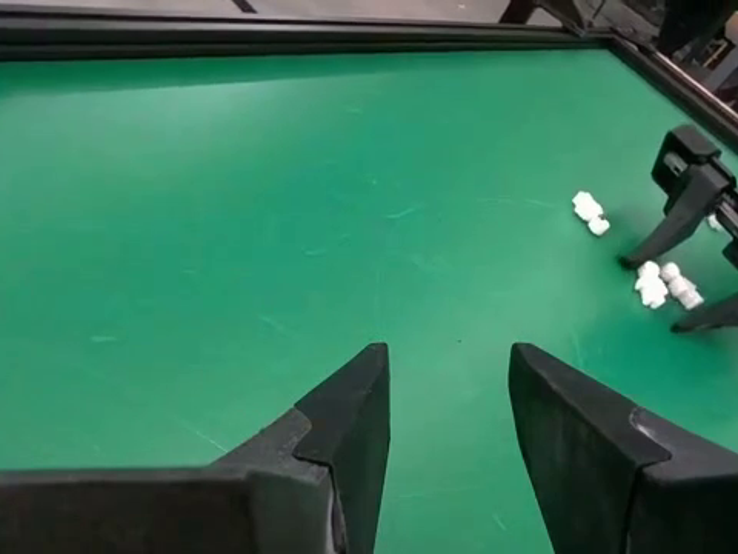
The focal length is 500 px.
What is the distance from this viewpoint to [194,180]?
246 mm

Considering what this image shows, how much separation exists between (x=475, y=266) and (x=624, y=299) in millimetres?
109

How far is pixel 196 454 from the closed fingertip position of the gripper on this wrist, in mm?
103

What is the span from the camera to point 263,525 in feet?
0.13

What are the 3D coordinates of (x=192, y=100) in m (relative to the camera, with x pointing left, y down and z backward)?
(0.097, -0.097, -0.283)

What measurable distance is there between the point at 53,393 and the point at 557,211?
0.30 meters

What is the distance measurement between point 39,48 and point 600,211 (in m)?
0.35

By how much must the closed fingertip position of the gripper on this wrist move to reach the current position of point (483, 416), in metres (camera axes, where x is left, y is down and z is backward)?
(-0.032, 0.041, -0.106)

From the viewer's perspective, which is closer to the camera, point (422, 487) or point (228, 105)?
point (422, 487)

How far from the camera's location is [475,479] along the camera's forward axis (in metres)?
0.20

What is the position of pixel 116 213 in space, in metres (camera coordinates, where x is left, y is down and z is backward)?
(0.107, -0.027, -0.219)

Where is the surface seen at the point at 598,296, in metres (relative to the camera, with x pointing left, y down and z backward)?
(-0.142, 0.012, -0.297)

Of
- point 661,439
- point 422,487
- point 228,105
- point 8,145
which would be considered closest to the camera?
point 661,439

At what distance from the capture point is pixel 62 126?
9.43 inches

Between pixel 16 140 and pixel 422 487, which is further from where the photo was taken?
pixel 16 140

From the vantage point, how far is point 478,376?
0.747ft

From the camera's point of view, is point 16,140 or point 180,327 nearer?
point 180,327

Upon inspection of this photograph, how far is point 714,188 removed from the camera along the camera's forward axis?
0.32 m

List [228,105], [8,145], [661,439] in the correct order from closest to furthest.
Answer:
[661,439] < [8,145] < [228,105]

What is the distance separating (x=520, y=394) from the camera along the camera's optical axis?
96mm

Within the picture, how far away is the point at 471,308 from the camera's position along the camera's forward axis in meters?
0.25

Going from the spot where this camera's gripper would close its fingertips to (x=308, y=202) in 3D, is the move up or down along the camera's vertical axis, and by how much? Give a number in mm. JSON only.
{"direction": "up", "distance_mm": 59}

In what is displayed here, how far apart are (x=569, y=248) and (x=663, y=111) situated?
386mm

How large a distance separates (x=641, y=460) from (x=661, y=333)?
284 millimetres

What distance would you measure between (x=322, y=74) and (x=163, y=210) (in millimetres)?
172

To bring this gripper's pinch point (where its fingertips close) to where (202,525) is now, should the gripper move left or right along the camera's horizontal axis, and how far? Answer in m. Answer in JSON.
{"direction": "left", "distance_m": 0.030}

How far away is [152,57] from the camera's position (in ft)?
0.97
